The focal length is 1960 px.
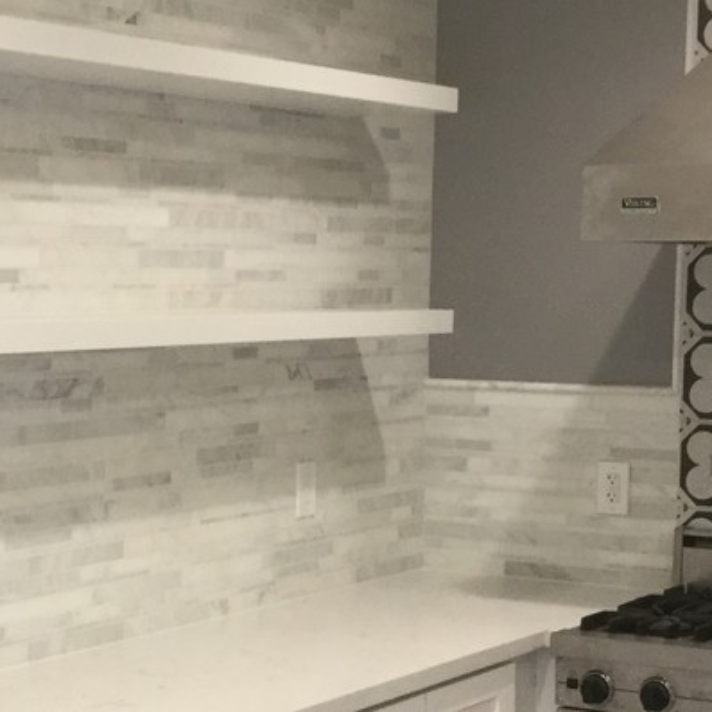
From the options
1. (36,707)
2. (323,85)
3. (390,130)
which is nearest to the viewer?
(36,707)

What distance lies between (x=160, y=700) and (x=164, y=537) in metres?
0.66

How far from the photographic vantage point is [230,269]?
3896mm

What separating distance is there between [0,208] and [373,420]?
131 cm

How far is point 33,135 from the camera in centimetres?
338

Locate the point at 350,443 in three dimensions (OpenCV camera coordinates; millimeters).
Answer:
(-12, 193, 4304)

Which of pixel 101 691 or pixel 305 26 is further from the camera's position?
pixel 305 26

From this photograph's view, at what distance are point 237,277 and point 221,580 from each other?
60 centimetres

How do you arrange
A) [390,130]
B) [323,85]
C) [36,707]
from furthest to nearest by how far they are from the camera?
[390,130]
[323,85]
[36,707]

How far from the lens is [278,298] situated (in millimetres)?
4049

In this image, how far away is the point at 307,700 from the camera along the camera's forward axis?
310 cm

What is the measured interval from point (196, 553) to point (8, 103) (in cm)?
99

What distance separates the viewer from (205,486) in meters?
3.84

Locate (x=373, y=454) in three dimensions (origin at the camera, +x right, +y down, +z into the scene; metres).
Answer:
(0.04, 0.22, 4.39)

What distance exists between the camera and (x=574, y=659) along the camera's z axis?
375 centimetres

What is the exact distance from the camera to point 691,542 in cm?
424

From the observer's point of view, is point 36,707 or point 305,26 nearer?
point 36,707

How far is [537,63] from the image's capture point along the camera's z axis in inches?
174

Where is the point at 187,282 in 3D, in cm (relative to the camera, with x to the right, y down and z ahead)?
(-32, -14, 377)

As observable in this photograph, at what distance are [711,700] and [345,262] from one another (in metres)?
1.26

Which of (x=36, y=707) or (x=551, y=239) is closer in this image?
(x=36, y=707)

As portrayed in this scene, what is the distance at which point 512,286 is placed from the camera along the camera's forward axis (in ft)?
14.6

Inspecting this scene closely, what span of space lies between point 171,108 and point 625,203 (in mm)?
863
